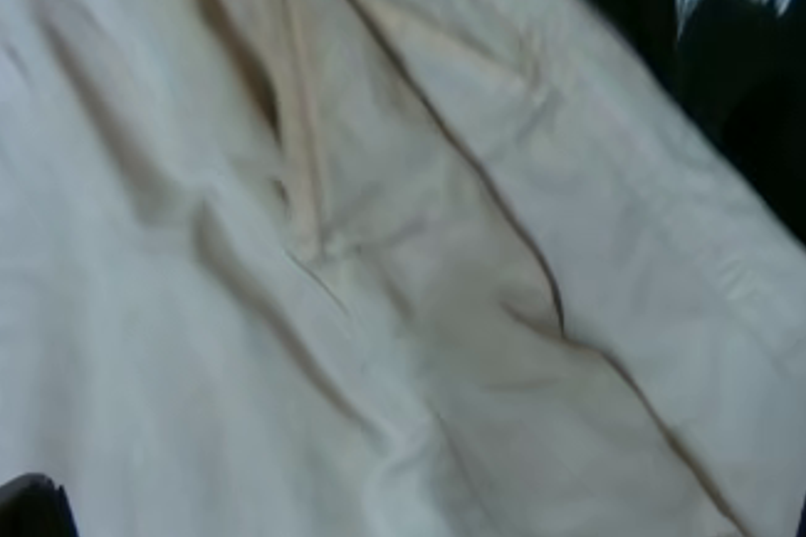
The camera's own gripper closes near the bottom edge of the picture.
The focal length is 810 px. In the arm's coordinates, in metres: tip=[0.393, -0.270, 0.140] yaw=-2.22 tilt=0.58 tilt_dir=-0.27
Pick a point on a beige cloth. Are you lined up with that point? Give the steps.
Beige cloth: at (260, 233)
Going straight down, the gripper lands at: (532, 418)
Error right in the picture ≈ -0.065 m
Error up in the picture ≈ 0.043 m
Picture right, in the arm's axes = (cos(yaw), sin(yaw)) = (cos(-2.22), sin(-2.22)) = (-0.605, -0.797)
Picture up, in the arm's axes = (-sin(yaw), cos(yaw)) = (0.797, -0.605)
Move = error right * picture right + error up * picture up = -0.065 * (-0.605, -0.797) + 0.043 * (0.797, -0.605) = (0.074, 0.026) m
Target = tip + move = (0.393, -0.270) + (0.074, 0.026) = (0.467, -0.244) m
Length of the move = sqrt(0.074^2 + 0.026^2) = 0.078 m
Lined up (within 0.02 m)? 0.078 >= 0.02, so no
